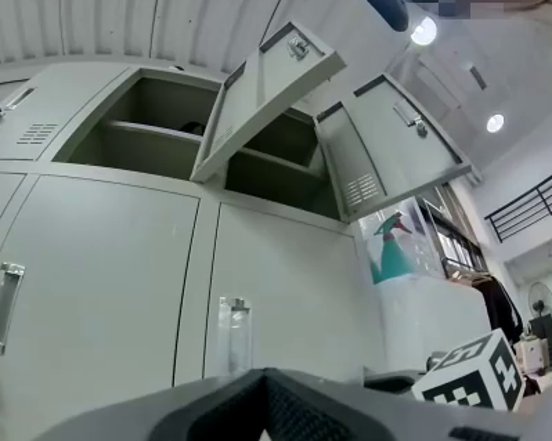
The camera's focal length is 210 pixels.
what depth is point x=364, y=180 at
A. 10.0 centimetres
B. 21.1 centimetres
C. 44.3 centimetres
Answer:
C
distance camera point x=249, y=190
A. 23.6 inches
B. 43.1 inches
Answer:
A
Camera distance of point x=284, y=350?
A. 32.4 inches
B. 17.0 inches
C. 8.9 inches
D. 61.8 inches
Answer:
C
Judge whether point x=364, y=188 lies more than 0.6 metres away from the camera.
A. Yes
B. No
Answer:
B
